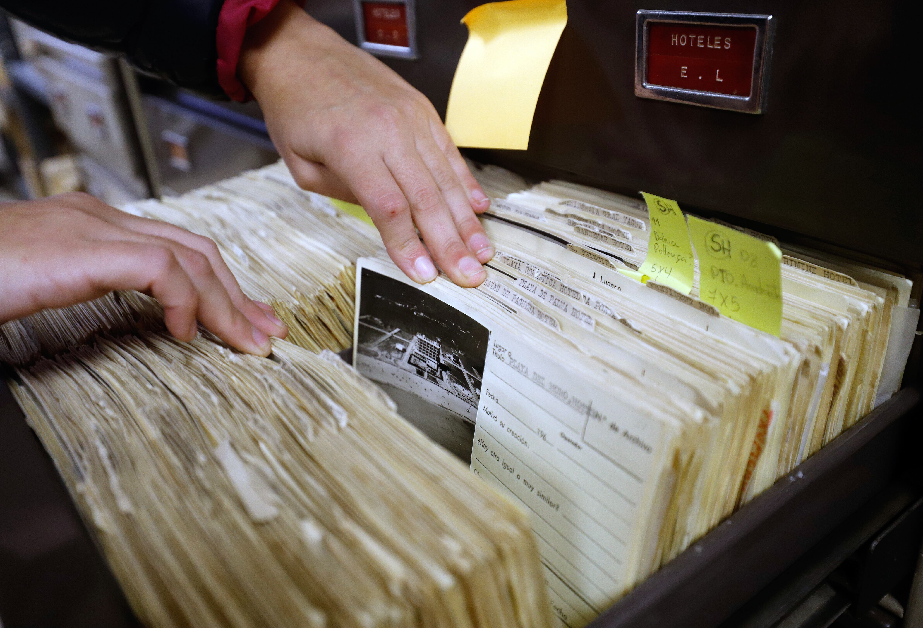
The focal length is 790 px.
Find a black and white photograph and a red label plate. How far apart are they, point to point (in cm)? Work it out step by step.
Black and white photograph: at (422, 357), depth ≈ 44.0 cm
Red label plate: at (701, 57), depth ≈ 39.2 cm
Difference in the image plane ≈ 20.7 cm
Depth difference = 44.0 - 39.2 = 4.8 cm
Straight-line distance = √(difference in the image plane² + depth difference²) = √(20.7² + 4.8²) = 21.2 cm
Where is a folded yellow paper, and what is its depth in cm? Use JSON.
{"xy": [738, 274], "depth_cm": 35.6}
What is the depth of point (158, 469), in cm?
32.0
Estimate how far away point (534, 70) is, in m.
0.474
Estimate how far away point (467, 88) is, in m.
0.519
